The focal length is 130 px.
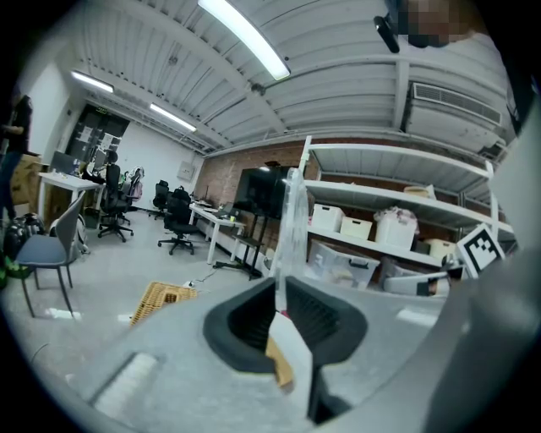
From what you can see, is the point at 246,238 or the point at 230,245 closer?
the point at 246,238

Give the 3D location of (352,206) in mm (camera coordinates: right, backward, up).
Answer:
(920, -1420, 112)

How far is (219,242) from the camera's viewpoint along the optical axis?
256.1 centimetres

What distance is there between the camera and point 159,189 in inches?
105.99

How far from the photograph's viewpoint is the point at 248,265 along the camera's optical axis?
6.491 ft

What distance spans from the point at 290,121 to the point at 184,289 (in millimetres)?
2670

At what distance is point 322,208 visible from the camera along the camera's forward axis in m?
1.13

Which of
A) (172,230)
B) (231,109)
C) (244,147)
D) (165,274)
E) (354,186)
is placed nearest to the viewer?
(354,186)

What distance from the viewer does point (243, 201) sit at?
1866mm

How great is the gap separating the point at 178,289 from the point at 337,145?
1.43m

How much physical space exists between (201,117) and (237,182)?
177.1 cm

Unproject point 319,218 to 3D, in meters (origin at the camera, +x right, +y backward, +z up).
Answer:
(0.389, -1.129, -0.024)

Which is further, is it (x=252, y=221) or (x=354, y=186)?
(x=252, y=221)

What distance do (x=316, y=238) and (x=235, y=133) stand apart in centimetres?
301.3

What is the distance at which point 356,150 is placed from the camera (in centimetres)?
101.1

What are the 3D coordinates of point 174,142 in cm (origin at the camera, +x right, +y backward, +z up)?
(-302.9, -289.9, 219.3)

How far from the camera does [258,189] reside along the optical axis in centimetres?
171.0

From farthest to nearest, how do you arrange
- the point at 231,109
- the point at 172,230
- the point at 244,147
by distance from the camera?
the point at 244,147, the point at 231,109, the point at 172,230

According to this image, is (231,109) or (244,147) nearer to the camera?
(231,109)

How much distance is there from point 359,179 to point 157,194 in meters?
4.41

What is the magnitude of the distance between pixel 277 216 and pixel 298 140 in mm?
1505

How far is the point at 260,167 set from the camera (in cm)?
236.2

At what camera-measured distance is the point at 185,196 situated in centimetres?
205.8
